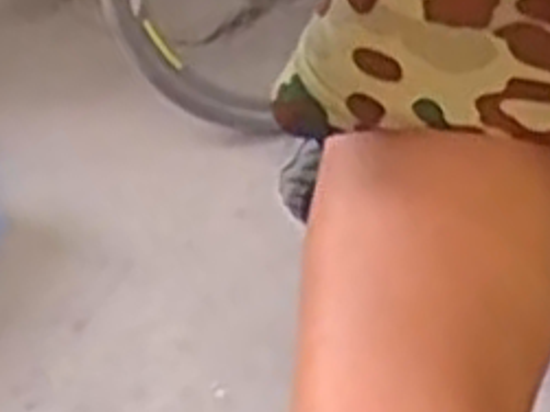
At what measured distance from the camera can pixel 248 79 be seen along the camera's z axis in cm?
211.7

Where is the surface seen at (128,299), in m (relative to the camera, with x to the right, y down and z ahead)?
(-0.194, 0.123, 1.845)

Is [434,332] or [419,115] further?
[419,115]

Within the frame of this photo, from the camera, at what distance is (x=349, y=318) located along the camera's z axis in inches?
14.50

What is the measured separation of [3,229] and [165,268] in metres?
0.23

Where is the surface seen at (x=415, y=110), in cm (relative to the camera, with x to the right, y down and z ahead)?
(4.0, -2.7, 39.2)

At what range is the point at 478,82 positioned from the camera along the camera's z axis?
1.279 ft

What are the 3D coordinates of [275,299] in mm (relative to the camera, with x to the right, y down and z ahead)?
(0, 122, 1818)

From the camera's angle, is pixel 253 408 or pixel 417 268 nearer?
pixel 417 268

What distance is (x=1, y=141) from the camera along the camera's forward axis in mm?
1995

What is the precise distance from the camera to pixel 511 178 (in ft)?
1.33

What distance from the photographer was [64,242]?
191.5cm

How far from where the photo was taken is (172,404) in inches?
66.76

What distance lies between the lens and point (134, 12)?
6.531 ft

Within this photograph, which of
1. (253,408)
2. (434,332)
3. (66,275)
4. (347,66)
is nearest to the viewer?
(434,332)

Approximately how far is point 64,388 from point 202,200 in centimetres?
37.3

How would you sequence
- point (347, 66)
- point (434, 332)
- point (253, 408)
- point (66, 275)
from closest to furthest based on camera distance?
point (434, 332), point (347, 66), point (253, 408), point (66, 275)

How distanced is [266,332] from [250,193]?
0.30m

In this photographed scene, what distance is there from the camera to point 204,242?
1926mm

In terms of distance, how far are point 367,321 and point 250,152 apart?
1669 millimetres

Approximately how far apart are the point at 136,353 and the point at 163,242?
0.23 metres

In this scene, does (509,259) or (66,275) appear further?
(66,275)

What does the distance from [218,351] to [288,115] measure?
1.35m
